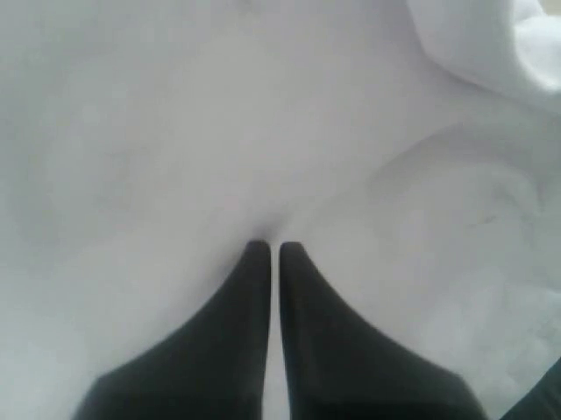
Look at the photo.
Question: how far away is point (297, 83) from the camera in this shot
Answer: 4.6in

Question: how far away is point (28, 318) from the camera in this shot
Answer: 4.3in

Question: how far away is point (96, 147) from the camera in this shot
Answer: 4.0in

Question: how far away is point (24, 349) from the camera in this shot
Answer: 4.4in

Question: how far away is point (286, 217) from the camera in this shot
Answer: 5.1in

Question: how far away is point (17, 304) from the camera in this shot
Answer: 4.2in

